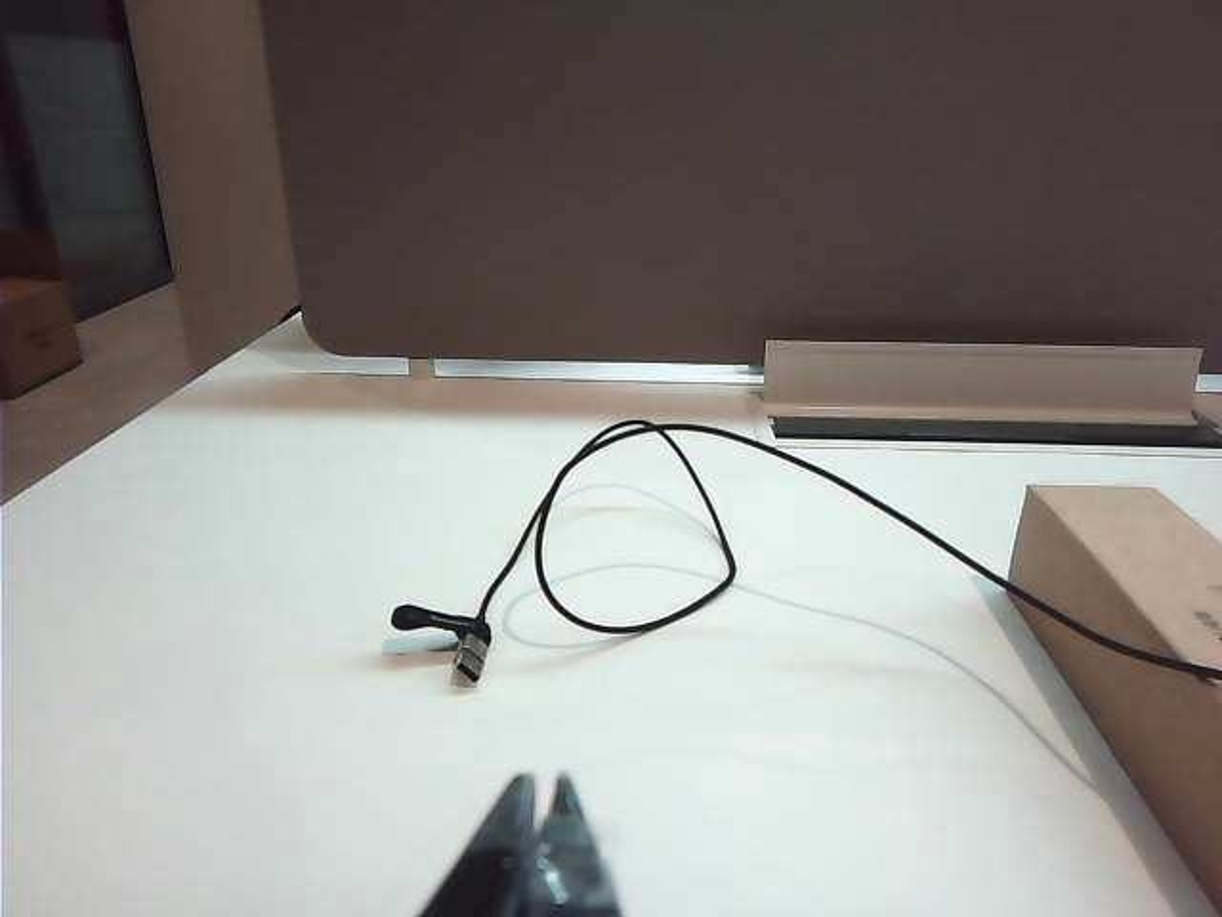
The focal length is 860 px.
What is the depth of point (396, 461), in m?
0.640
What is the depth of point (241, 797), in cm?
33.5
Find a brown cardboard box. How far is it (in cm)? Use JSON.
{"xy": [41, 348], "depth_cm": 308.8}
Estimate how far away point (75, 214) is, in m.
3.556
